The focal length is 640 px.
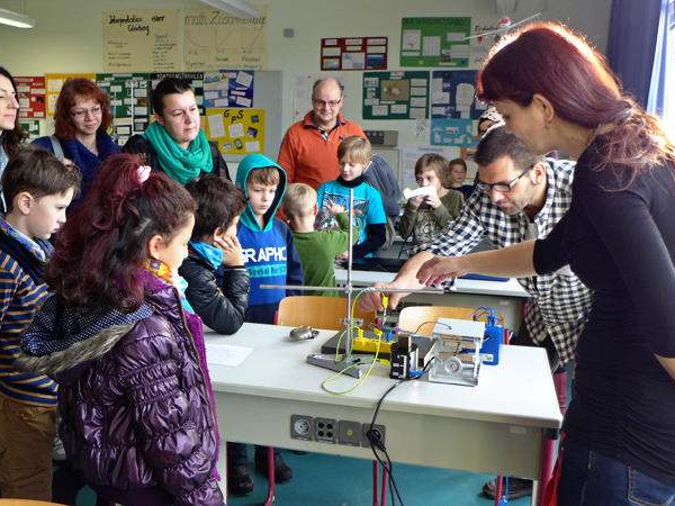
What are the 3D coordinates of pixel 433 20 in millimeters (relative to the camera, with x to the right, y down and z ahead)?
(836, -2024, 5646)

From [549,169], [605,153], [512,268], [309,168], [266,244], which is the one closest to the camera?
[605,153]

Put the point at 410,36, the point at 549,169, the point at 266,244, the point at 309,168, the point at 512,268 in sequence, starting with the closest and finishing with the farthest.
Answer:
the point at 512,268 → the point at 549,169 → the point at 266,244 → the point at 309,168 → the point at 410,36

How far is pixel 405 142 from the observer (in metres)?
5.87

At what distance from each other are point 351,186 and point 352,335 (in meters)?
1.61

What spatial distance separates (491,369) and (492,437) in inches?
10.8

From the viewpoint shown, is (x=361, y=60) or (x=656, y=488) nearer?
(x=656, y=488)

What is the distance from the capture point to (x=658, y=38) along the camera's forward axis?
391 cm

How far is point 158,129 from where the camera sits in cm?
273

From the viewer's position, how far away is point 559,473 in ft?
3.99

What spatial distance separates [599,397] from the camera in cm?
111

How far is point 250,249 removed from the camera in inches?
96.8

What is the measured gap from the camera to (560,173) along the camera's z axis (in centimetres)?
195

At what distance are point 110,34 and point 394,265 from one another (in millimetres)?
4590

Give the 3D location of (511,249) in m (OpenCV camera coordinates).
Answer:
(0.39, -0.01, 1.48)

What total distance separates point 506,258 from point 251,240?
4.02ft

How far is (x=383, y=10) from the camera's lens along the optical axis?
18.8 ft

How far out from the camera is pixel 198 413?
131cm

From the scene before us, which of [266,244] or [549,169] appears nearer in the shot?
[549,169]

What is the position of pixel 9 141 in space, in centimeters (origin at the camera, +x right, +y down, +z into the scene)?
(-119, -41, 231)

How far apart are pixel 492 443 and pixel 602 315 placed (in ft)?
1.98

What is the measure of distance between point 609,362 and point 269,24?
5.56 meters

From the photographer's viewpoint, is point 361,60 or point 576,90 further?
point 361,60
